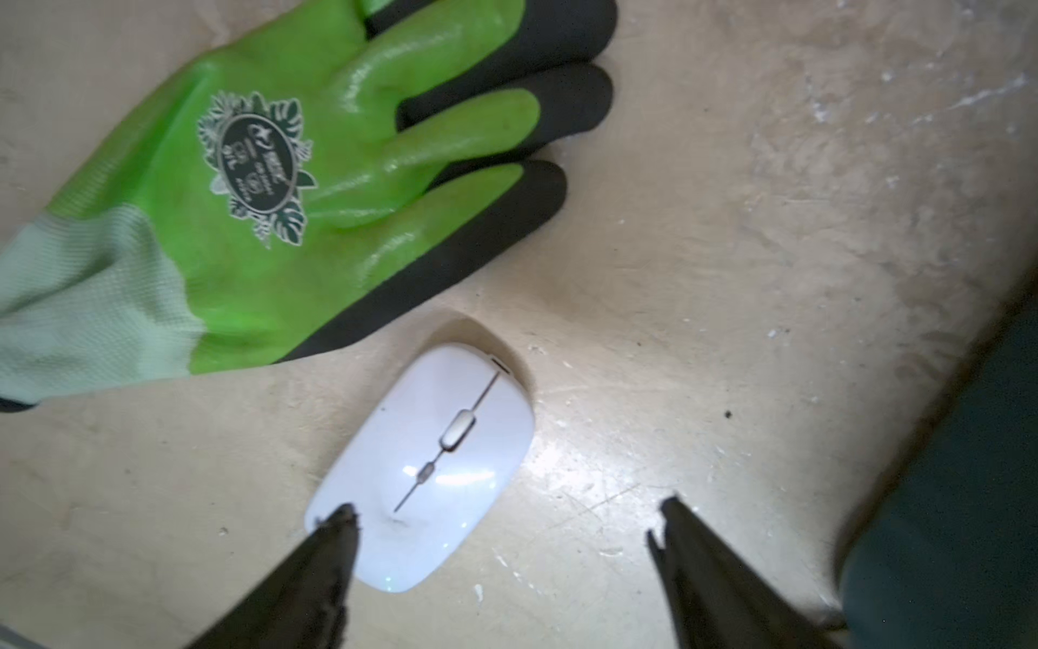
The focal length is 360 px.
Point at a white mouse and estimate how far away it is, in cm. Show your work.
Position in the image: (427, 465)
Edges: (365, 421), (485, 513)
Size in pixels = sqrt((485 - 365)^2 + (513 - 421)^2) = 151 px
Real size: about 5.5 cm
Depth = focal length * real size / size in pixels = 360 * 5.5 / 151 = 13.1 cm
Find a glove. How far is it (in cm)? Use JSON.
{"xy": [319, 177], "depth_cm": 11.8}
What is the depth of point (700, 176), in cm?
13.1
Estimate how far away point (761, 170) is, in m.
0.129
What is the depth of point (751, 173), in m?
0.130
